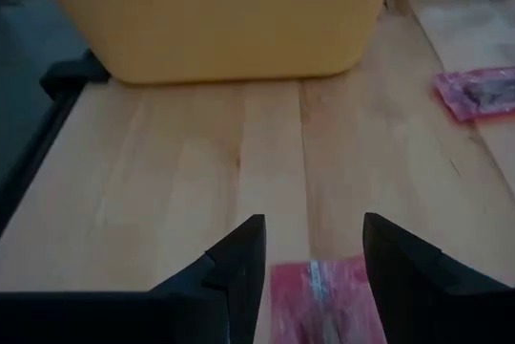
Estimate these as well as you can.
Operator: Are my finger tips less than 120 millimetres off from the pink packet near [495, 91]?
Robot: No
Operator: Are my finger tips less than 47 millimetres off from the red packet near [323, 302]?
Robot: No
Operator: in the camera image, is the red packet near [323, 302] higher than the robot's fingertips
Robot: No
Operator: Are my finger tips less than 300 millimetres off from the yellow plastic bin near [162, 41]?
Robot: Yes
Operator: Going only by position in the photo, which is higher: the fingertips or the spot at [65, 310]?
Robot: The fingertips
